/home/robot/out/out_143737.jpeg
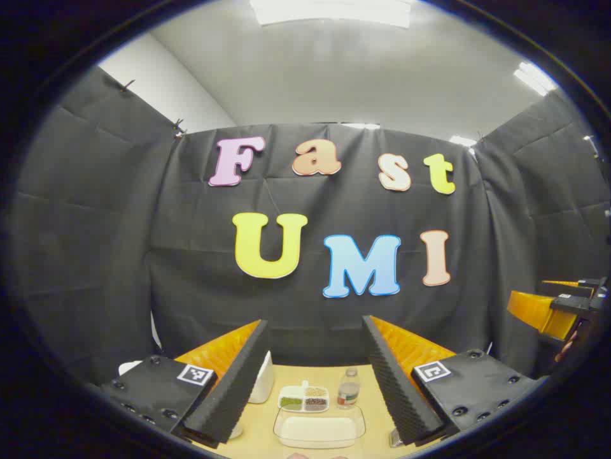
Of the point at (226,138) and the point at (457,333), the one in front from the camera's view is the point at (457,333).
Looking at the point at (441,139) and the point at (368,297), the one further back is the point at (441,139).
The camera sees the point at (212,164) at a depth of 100.0 centimeters.
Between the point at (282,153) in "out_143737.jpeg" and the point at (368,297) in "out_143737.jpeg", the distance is 92.8 centimeters.
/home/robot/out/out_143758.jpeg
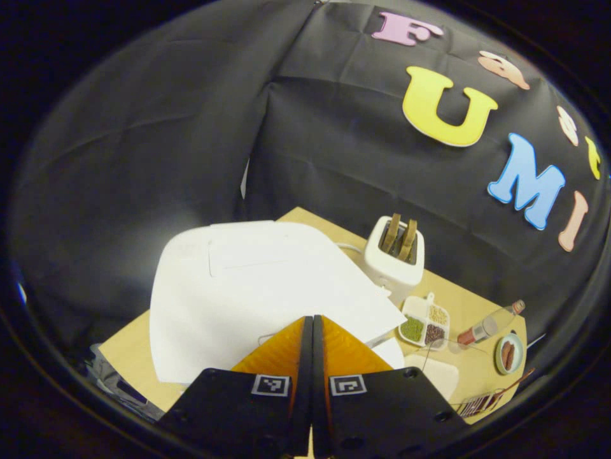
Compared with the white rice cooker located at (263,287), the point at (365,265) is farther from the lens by 19.4 centimeters.
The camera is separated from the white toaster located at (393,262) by 37.0 centimeters.
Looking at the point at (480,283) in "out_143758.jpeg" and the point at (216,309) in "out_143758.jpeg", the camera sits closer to the point at (216,309) in "out_143758.jpeg".
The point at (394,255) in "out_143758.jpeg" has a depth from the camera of 40.4 centimeters.
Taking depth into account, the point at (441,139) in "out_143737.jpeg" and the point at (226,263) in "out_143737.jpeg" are 151.3 centimeters apart.
